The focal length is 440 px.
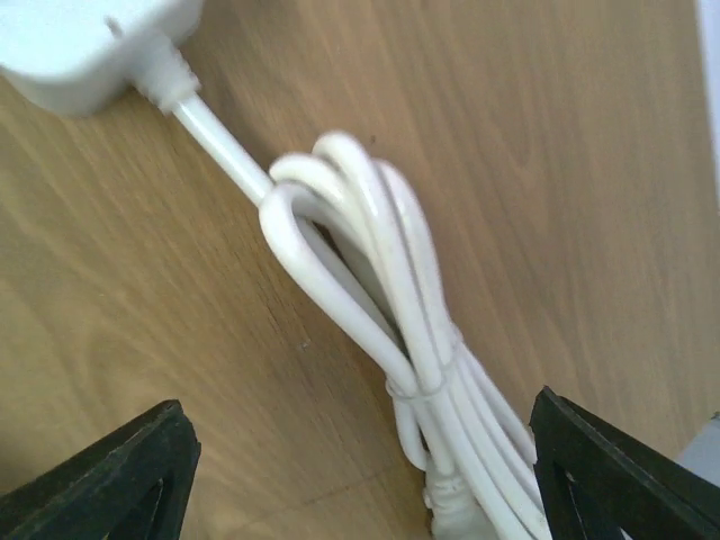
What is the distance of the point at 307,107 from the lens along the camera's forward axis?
0.13 metres

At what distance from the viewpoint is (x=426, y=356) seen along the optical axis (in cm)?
11.9

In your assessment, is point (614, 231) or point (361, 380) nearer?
point (361, 380)

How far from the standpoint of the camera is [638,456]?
6.7cm

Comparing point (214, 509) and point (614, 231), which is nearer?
point (214, 509)

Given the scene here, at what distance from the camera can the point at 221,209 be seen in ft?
0.40

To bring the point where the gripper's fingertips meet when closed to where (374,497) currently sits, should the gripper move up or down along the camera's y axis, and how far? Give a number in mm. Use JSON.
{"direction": "down", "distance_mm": 50}

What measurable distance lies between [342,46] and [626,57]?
13.9cm

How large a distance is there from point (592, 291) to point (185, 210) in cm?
17.8

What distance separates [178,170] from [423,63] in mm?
86

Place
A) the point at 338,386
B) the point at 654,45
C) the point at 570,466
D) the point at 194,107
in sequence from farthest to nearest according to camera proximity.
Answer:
the point at 654,45 > the point at 338,386 > the point at 194,107 > the point at 570,466

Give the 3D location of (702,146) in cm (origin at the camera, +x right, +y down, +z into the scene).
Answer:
(18.0, -6.6, 23.0)

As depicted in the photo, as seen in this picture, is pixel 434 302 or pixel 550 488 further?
pixel 434 302

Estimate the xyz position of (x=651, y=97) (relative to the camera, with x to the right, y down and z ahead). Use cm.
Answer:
(13.6, -8.2, 20.4)

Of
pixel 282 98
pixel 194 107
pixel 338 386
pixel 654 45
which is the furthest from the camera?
pixel 654 45

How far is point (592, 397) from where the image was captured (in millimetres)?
215

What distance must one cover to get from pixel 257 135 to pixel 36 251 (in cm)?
6.2

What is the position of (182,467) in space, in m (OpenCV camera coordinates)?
(-0.039, 0.043, 0.096)

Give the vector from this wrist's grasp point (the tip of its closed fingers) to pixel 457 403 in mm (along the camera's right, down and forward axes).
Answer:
(28, 6, 33)

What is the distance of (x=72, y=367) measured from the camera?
11.1 centimetres

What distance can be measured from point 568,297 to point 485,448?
0.10 meters

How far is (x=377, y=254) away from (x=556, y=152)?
0.372 ft

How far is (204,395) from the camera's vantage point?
127mm

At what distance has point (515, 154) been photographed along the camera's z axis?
170 mm

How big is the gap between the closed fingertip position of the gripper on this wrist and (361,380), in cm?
5.6

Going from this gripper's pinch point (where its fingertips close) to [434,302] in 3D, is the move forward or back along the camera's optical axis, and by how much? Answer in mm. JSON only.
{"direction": "forward", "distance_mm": 20}

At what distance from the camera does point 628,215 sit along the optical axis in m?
0.21
